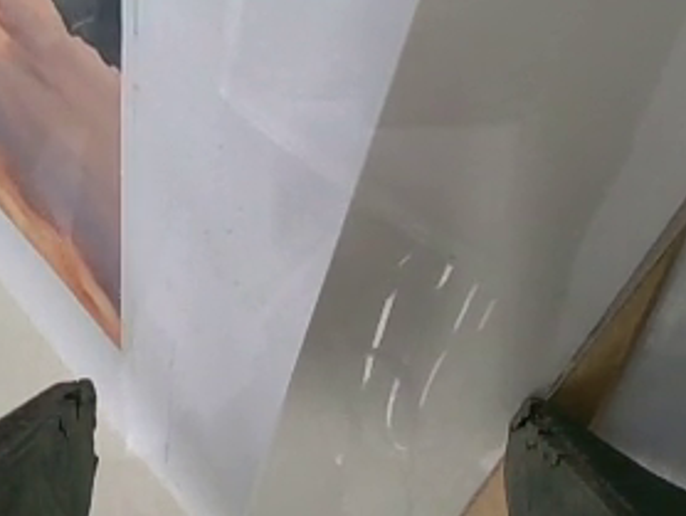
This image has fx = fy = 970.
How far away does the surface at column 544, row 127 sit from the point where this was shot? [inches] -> 4.8 in
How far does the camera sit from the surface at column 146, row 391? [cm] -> 26.5 cm
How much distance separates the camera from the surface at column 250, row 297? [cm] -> 19.7 cm
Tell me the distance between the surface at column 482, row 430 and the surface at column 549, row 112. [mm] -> 58 mm
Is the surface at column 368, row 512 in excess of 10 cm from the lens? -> yes
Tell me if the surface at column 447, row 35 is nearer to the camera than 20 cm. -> yes
